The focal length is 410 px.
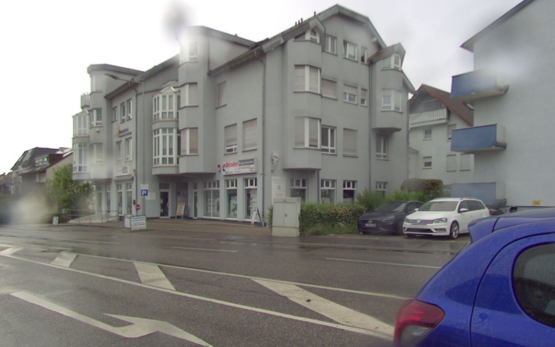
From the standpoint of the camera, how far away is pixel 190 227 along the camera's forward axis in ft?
76.6

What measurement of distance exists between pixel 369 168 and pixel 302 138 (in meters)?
7.27

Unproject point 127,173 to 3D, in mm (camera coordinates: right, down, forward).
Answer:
(-10945, -13, 29215)

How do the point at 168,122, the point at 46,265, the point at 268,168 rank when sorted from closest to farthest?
the point at 46,265 → the point at 268,168 → the point at 168,122

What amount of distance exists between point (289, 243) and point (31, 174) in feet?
184

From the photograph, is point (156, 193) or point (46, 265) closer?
point (46, 265)

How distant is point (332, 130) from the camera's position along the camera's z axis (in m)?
26.3

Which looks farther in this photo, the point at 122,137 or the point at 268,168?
the point at 122,137

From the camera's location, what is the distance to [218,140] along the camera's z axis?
2593 centimetres

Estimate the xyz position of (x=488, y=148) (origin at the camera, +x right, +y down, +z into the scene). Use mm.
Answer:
(10218, -1138, 20163)

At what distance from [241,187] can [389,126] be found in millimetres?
10885

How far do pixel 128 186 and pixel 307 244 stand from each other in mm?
20507

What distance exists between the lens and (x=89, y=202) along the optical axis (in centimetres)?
4947

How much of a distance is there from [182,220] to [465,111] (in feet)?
94.6

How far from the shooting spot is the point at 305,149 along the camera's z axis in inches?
880

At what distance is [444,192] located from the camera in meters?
24.0

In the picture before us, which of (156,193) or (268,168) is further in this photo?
(156,193)

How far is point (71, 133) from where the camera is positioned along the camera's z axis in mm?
34614

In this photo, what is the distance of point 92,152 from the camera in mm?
33083

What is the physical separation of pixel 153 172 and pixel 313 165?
11819 mm

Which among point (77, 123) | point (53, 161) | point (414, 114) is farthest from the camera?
point (53, 161)

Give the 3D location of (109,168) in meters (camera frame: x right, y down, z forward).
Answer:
(-13.60, -0.43, 32.29)

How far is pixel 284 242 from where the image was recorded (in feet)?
53.4
